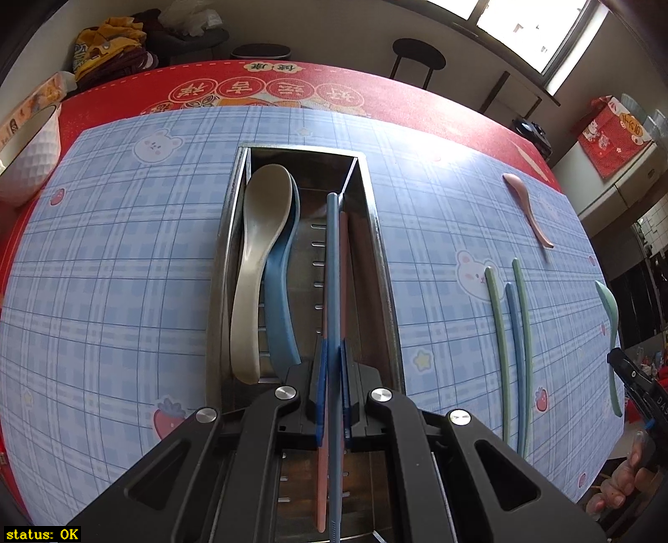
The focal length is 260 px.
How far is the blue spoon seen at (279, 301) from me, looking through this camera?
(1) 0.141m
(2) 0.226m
(1)
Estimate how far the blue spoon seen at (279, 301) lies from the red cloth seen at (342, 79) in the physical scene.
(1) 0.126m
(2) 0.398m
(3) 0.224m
(2)
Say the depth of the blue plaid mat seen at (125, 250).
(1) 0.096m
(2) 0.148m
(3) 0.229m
(2)
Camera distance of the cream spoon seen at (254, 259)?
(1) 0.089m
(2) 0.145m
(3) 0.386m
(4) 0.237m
(2)
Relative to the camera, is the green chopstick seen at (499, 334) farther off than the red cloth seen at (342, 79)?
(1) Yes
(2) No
(2)
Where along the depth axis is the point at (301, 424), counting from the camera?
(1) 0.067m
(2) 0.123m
(1)
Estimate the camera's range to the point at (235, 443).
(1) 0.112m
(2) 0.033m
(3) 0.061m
(3)
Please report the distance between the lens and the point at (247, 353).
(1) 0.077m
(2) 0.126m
(2)
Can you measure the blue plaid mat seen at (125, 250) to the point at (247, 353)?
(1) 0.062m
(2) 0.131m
(2)
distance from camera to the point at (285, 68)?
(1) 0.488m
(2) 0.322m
(2)
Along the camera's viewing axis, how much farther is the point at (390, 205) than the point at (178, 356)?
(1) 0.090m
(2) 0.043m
(1)
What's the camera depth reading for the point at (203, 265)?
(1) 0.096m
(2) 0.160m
(2)
